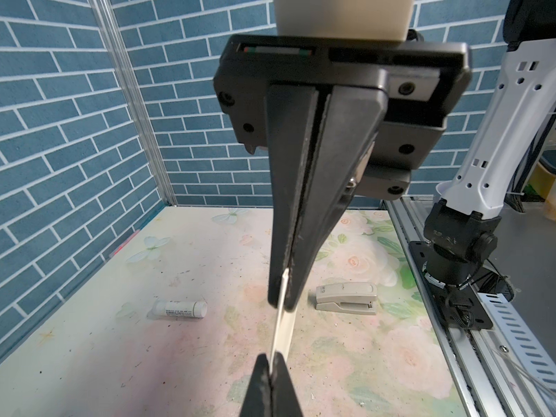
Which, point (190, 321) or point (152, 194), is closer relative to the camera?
point (190, 321)

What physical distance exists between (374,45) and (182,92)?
697 mm

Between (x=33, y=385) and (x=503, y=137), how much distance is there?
29.57 inches

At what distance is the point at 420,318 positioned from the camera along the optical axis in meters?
0.39

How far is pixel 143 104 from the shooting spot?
702 mm

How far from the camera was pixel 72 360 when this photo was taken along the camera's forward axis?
36.2cm

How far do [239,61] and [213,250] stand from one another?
519 millimetres

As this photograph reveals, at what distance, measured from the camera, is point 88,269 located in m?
0.56

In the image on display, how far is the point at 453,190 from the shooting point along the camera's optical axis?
36.6 centimetres

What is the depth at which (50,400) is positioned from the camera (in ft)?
1.02

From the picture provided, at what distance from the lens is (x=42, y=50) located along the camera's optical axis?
0.48 meters

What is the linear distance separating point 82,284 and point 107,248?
0.332 ft

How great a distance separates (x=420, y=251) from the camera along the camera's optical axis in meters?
0.51

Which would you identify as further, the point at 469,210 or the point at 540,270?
the point at 540,270

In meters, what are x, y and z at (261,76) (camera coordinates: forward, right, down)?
(0.098, -0.007, -0.049)

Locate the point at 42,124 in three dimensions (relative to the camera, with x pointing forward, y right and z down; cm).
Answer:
(46.9, -48.0, -15.9)

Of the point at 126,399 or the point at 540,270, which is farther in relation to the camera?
the point at 540,270
